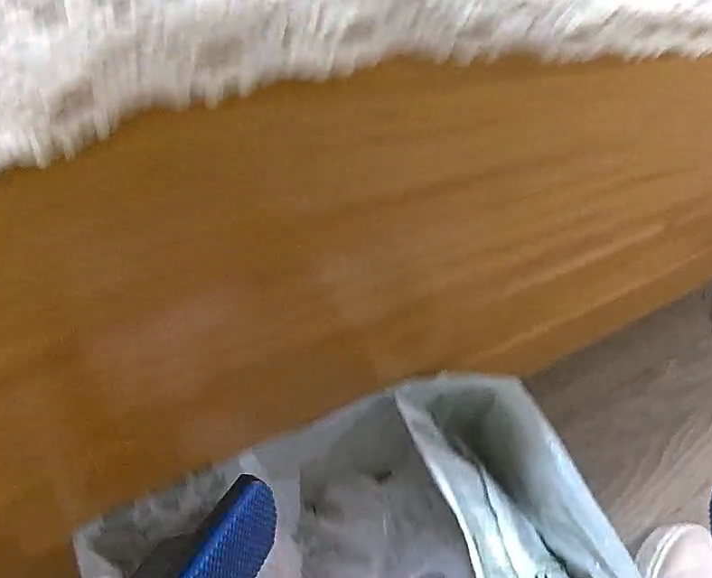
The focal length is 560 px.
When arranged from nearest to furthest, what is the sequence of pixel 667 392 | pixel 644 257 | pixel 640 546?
1. pixel 644 257
2. pixel 640 546
3. pixel 667 392

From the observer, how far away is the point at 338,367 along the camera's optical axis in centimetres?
24.0

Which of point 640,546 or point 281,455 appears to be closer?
point 281,455

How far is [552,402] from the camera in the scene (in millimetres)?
503

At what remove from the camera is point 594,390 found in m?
0.514

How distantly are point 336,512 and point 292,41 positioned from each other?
0.862ft

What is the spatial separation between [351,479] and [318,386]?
9.3cm

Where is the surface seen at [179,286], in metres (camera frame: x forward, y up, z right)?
(0.150, 0.001, -0.050)

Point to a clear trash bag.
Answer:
(588,550)

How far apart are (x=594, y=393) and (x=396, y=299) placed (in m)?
0.383

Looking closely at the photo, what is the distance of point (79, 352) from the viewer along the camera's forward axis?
0.489 feet

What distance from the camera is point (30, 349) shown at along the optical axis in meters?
0.137

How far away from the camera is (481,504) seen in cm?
25.6

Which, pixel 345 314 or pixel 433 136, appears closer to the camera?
pixel 433 136

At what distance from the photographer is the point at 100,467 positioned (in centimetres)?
20.5

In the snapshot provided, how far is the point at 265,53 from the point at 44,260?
6.9cm

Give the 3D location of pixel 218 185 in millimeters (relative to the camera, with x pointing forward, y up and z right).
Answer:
(129, 25, -34)

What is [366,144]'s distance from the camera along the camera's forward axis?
0.141m
